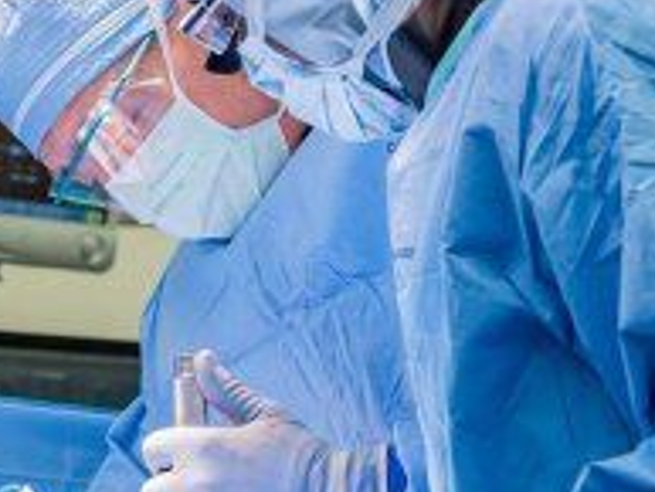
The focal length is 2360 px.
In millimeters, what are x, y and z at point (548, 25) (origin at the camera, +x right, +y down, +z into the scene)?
(148, -149, 1618)

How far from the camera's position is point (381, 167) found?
2.30 m

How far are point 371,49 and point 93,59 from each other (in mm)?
664

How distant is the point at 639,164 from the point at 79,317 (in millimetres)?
3496

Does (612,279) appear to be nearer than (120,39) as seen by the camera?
Yes

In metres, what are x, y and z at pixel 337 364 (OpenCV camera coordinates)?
(0.01, 0.11, 2.28)

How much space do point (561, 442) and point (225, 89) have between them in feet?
2.89

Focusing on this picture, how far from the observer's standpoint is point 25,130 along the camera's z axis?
2.51 metres

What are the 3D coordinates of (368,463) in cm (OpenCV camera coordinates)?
(4, 20, 215)

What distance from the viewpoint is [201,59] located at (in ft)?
7.94

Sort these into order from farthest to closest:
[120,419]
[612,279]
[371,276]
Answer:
[120,419], [371,276], [612,279]

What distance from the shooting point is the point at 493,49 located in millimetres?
1655

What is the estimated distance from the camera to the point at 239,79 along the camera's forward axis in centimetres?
243

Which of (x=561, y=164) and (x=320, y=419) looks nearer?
(x=561, y=164)

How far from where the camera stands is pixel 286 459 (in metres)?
2.19

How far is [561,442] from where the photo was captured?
1.64m

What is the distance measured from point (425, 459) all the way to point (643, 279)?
1.34 feet

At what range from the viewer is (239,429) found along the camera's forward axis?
7.37 ft

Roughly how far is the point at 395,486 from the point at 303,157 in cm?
42

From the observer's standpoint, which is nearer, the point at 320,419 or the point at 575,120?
the point at 575,120

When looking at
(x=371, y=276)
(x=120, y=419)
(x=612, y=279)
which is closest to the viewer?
(x=612, y=279)

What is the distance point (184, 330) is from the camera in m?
2.59

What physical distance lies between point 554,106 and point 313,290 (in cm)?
78
